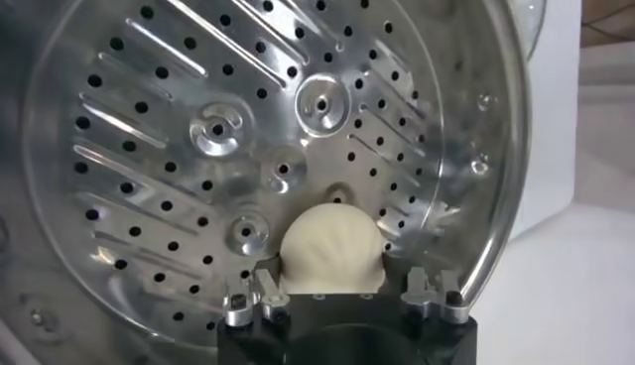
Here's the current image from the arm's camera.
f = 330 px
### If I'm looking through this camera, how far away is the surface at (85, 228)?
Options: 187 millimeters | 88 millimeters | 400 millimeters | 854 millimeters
187 millimeters

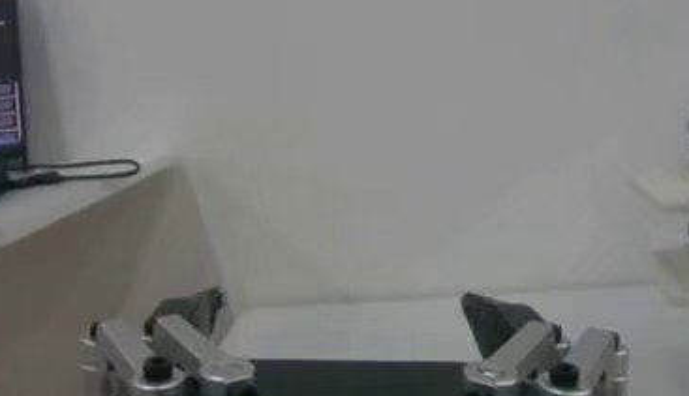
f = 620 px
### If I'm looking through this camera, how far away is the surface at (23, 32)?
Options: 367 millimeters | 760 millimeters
760 millimeters

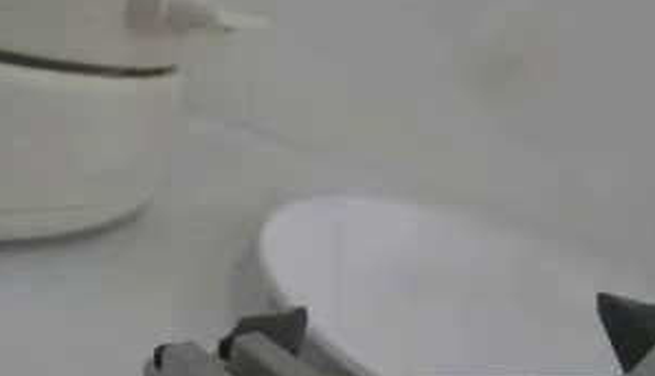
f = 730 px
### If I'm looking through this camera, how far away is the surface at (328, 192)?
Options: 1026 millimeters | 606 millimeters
606 millimeters

